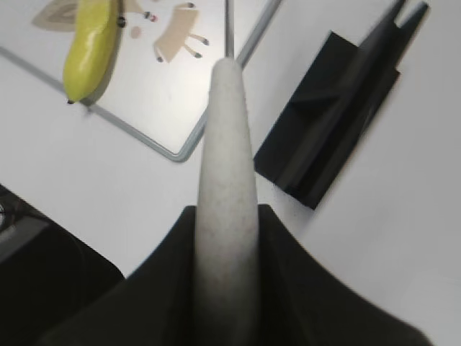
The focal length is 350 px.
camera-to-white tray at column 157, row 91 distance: 35.6cm
